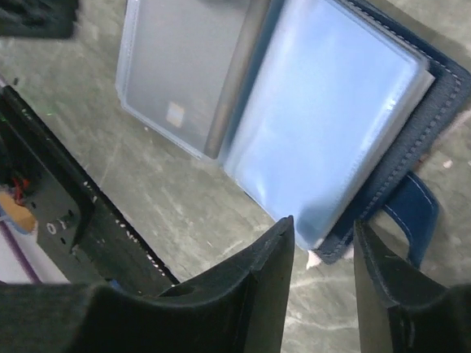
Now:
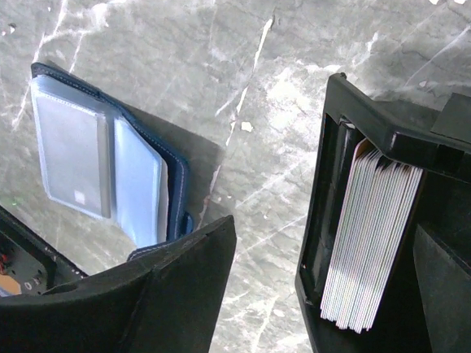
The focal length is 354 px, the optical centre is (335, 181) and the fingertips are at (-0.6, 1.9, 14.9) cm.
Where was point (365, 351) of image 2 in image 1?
out of view
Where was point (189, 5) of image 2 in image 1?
out of view
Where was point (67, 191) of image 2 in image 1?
[157, 102]
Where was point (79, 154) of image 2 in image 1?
[197, 42]
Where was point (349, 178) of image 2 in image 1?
out of view
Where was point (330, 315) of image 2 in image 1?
out of view
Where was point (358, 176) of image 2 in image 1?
out of view
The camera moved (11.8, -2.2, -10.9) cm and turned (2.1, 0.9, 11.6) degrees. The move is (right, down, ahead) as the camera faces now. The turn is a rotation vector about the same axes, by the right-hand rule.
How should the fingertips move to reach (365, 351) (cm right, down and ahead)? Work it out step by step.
Match in image 1: out of view, so can't triangulate
Depth ≈ 15.9 cm
Right of the camera = (x − centre x) × depth ÷ focal length = (365 − 335) × 15.9 ÷ 354 = 1.3 cm
Down from the camera = (y − centre y) × depth ÷ focal length = (351 − 181) × 15.9 ÷ 354 = 7.6 cm
From the fingertips = (right, down, depth) − fingertips = (1.3, 7.6, 15.9) − (-0.6, 1.9, 14.9) = (1.9, 5.7, 1.0) cm
Between the fingers? no
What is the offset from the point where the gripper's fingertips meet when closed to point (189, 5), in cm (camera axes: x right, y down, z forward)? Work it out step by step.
Match in image 1: out of view, so can't triangulate
Depth ≈ 19.5 cm
Right of the camera ≈ -8.2 cm
Down from the camera ≈ -9.8 cm
From the fingertips = (right, down, depth) − fingertips = (-8.2, -9.8, 19.5) − (-0.6, 1.9, 14.9) = (-7.6, -11.7, 4.6) cm
Between the fingers? no
